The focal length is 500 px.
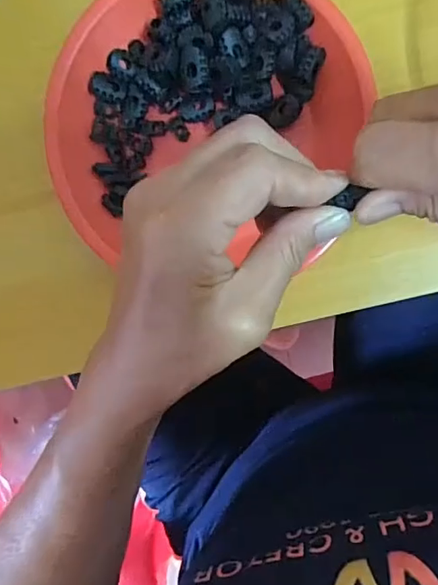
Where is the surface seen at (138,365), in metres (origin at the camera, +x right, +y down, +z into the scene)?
(-0.033, 0.031, 0.211)

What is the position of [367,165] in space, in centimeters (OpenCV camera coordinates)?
(5.5, -4.6, 18.4)

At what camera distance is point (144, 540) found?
44.9cm

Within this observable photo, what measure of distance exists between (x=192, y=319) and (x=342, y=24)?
20.7 centimetres

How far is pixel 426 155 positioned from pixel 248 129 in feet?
0.217

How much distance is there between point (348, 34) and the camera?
28.9 cm

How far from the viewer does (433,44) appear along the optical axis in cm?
30.7

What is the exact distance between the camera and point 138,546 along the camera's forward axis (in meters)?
0.443

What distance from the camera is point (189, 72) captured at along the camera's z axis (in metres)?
0.297

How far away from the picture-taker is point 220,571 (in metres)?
0.234

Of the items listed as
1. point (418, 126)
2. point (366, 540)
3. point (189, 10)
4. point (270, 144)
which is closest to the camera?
point (418, 126)

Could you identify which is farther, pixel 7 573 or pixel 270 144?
pixel 7 573

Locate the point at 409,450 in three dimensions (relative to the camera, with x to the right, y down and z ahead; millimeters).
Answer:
(133, 110, 340)

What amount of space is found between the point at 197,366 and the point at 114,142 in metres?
0.190

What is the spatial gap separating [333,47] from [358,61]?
1.8cm

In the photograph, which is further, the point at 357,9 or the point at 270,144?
the point at 357,9

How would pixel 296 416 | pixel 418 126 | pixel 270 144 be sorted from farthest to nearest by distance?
pixel 296 416
pixel 270 144
pixel 418 126

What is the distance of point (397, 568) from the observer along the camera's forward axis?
19.7 centimetres

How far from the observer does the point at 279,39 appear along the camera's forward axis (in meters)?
0.289

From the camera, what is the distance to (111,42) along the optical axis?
318mm

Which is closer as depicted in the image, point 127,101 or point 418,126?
point 418,126

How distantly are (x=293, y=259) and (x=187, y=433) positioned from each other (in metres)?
0.293

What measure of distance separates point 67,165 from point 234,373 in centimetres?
24.4
